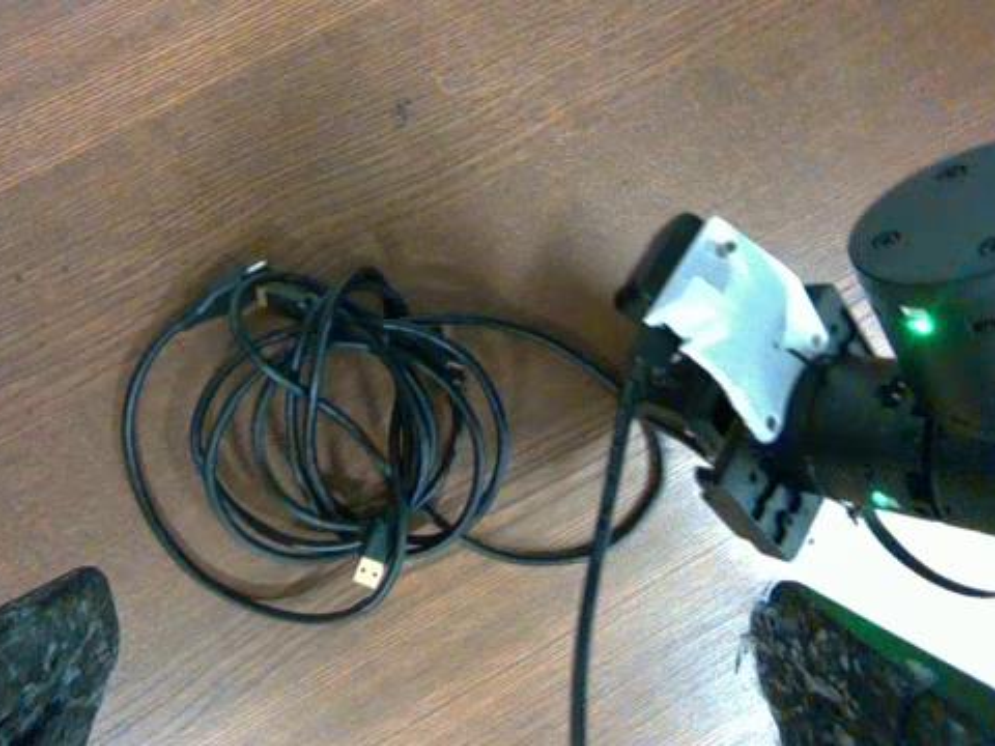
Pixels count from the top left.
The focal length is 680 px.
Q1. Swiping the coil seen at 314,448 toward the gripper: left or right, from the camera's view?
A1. right

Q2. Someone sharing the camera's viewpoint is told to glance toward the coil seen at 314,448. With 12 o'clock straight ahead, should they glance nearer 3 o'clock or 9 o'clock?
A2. 9 o'clock

